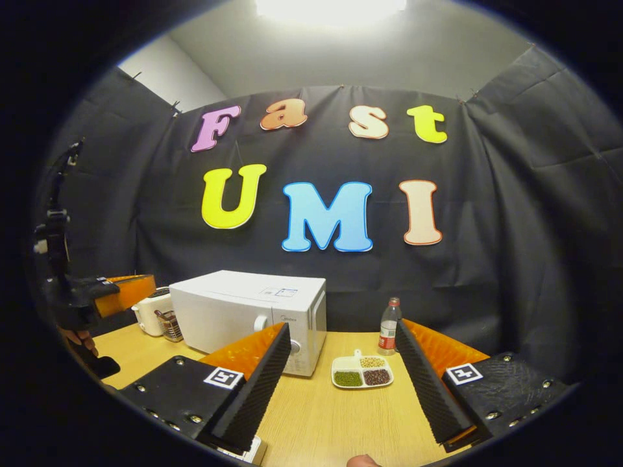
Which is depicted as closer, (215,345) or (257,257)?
(215,345)

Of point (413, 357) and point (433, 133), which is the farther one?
point (433, 133)

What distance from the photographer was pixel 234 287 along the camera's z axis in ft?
1.734

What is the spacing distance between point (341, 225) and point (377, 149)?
1.327 ft

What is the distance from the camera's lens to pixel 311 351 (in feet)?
1.389

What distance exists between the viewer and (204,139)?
90.3 cm

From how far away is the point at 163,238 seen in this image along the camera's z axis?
880 mm

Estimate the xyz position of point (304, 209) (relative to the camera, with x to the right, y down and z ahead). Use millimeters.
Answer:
(-28, -105, 803)

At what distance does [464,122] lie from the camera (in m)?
0.681

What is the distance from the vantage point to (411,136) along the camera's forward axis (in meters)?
0.757

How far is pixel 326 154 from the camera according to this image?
81.1cm

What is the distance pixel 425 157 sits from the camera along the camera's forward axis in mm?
737

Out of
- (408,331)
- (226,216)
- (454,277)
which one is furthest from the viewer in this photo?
(226,216)

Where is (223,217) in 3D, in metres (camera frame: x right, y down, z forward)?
(-0.383, -0.078, 0.838)

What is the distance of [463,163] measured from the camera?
2.233 feet

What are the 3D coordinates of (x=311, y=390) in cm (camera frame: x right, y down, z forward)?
(-1.7, 41.8, 35.5)

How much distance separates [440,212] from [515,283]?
445 millimetres

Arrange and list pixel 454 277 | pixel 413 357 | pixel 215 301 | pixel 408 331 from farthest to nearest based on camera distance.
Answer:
pixel 454 277 > pixel 215 301 > pixel 408 331 > pixel 413 357

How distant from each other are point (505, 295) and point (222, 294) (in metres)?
0.944

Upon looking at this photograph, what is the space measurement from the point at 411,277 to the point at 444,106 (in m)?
1.017

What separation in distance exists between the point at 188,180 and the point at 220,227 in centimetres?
36.4

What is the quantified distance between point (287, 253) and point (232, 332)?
424 millimetres

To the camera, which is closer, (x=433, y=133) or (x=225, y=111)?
(x=433, y=133)
